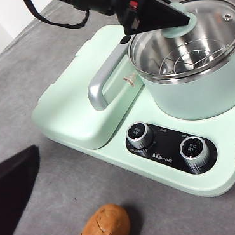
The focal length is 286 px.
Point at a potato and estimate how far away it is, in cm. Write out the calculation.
Pixel: (105, 222)
Endpoints: (87, 220), (129, 220)
Apparent size = 129 - 87 = 42 px
Actual size ≈ 5.4 cm
Distance = focal length · actual size / apparent size = 286 · 5.4 / 42 = 36.8 cm
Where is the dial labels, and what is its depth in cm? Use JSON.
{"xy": [162, 156], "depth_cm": 37.8}
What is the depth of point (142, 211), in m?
0.397
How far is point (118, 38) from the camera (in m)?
0.549
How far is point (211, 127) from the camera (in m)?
0.378
